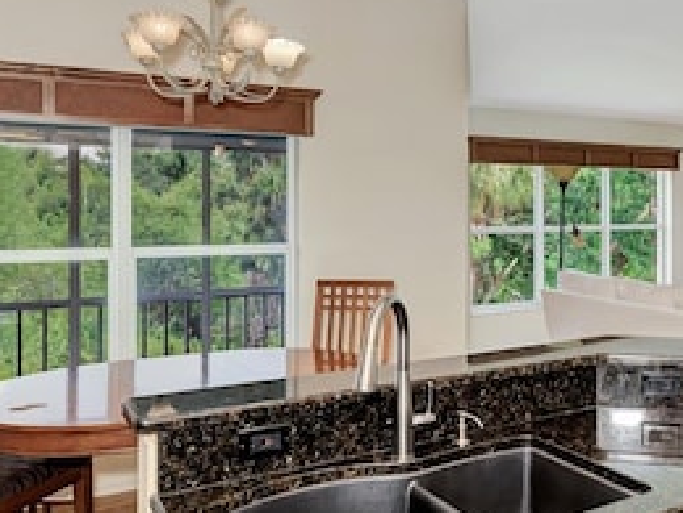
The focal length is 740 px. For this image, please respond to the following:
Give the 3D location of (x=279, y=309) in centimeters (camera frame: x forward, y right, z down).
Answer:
(422, -29, 27)

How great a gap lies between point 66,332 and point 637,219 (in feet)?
19.5

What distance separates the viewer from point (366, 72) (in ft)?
13.8

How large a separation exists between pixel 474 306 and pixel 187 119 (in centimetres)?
390

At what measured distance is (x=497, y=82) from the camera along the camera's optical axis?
19.6 feet

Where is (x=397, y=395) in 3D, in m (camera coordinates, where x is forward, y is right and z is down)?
(1.62, 0.13, 0.29)

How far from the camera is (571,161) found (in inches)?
282

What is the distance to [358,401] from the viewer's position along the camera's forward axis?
165 centimetres

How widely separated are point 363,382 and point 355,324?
6.81 feet

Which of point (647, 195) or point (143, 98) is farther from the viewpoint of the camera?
point (647, 195)

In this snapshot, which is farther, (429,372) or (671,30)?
(671,30)

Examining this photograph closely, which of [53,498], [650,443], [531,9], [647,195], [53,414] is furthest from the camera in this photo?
[647,195]

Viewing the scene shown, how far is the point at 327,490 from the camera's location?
1523mm

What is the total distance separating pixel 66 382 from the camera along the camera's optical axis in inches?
119

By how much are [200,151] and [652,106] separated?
15.4 ft

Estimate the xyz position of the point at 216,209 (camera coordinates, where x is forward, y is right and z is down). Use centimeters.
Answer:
(414, -61, -26)

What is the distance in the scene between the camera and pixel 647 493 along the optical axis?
4.39ft

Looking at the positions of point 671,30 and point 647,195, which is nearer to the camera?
point 671,30

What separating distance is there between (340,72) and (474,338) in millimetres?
3540

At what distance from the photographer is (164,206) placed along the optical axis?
4053mm

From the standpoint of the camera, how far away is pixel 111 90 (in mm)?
3782

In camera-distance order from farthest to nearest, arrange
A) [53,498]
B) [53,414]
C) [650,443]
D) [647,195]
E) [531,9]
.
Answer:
1. [647,195]
2. [531,9]
3. [53,498]
4. [53,414]
5. [650,443]

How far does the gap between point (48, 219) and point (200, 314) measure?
33.0 inches
